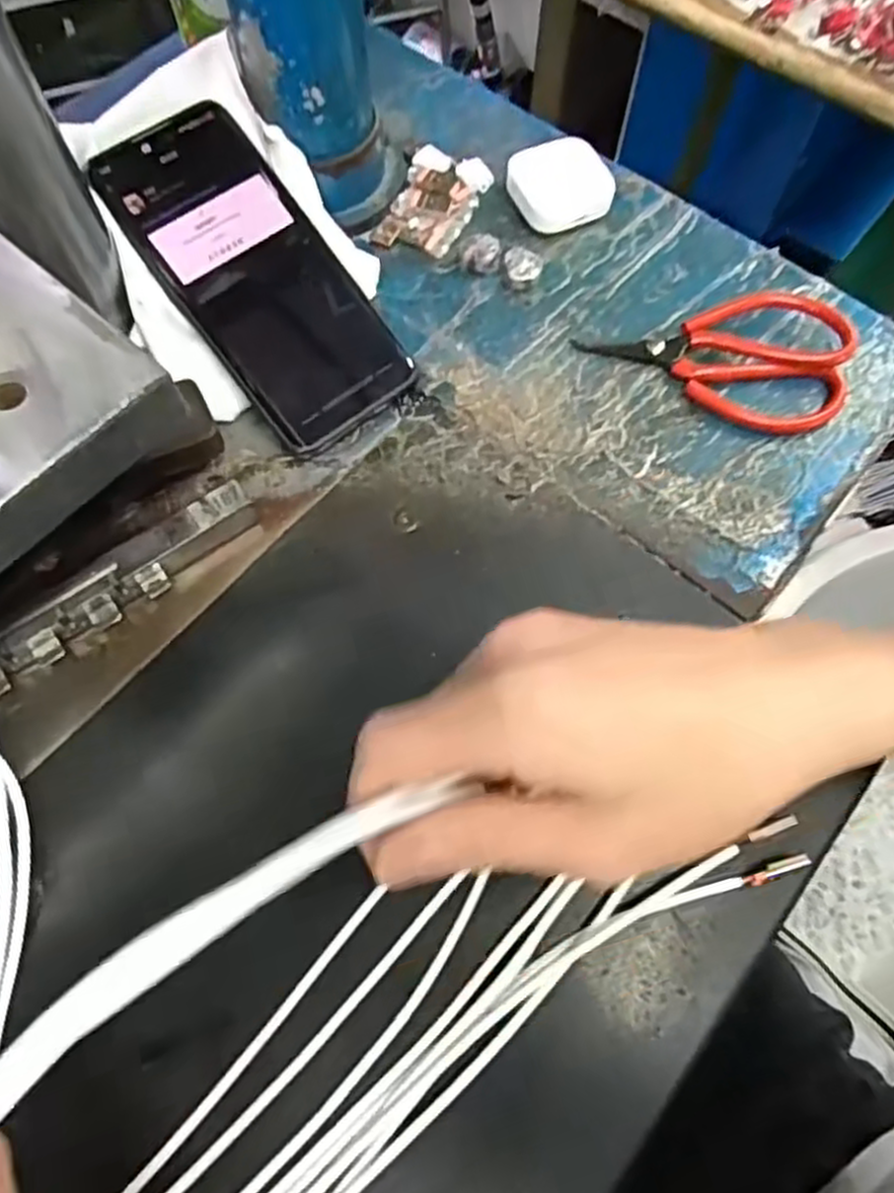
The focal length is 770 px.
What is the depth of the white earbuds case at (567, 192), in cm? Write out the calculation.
Opposite edges: (512, 201), (609, 169)
Actual size parallel to the image plane ≈ 5.5 cm
Size in pixels = √((609 - 512)² + (201 - 169)²) = 102 px
Distance from the camera = focal length · actual size / size in pixels = 770 · 5.5 / 102 = 41.5 cm
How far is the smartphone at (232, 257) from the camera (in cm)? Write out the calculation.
Opposite edges: (146, 132), (360, 425)
Actual size parallel to the image plane ≈ 16.8 cm
Size in pixels = √((360 - 146)² + (425 - 132)²) = 363 px
Distance from the camera = focal length · actual size / size in pixels = 770 · 16.8 / 363 = 35.6 cm
